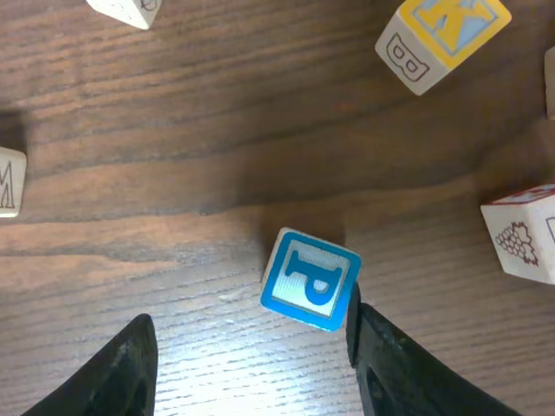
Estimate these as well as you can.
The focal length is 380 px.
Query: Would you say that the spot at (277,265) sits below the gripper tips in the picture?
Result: no
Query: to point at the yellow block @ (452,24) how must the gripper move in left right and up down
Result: right by 7.4 centimetres / up by 7.5 centimetres
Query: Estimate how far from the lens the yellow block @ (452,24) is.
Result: 13.3 centimetres
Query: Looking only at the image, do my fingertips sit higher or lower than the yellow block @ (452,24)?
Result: lower
